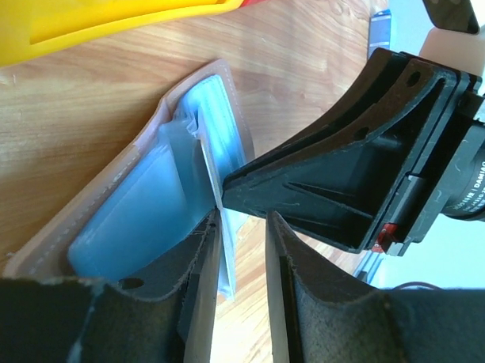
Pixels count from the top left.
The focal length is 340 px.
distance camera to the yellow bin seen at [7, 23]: 2.7 inches
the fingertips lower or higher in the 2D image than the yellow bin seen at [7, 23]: lower
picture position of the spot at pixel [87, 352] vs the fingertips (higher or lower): lower
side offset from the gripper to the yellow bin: left: 1.9 inches
